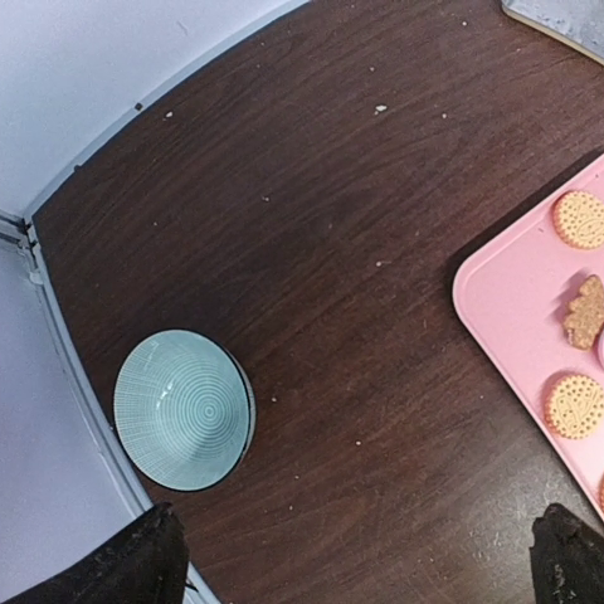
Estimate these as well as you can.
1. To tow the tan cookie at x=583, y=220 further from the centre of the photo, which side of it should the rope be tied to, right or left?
right
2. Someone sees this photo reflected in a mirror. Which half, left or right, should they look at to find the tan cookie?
left
